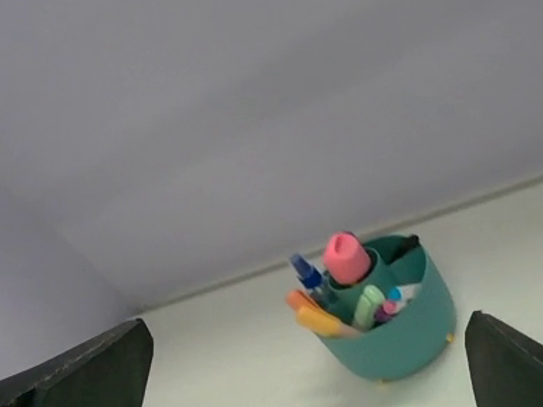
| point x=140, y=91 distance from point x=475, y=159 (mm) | 468 |
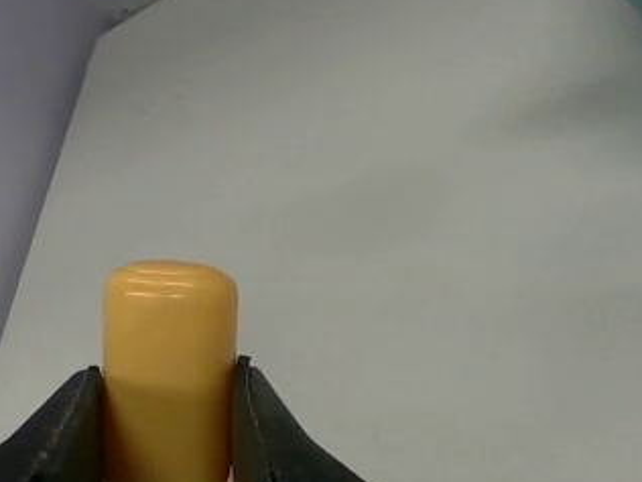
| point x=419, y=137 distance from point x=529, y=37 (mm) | 71 |
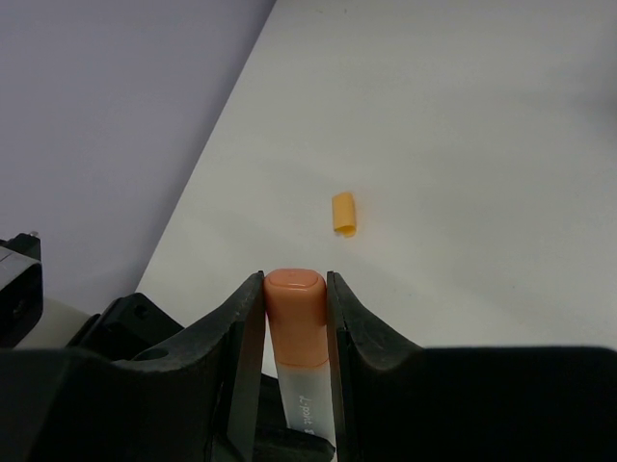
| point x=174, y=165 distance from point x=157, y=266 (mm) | 170 |
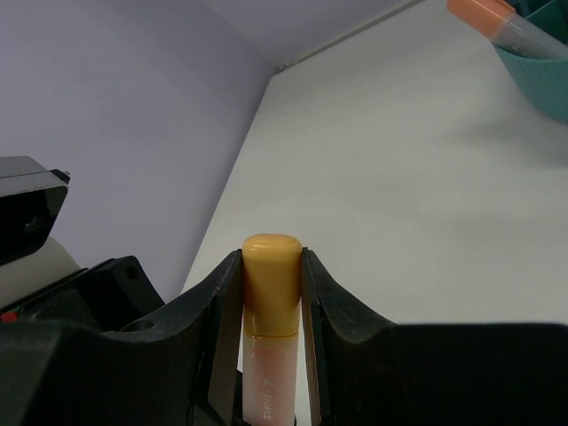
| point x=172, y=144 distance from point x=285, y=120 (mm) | 230 |
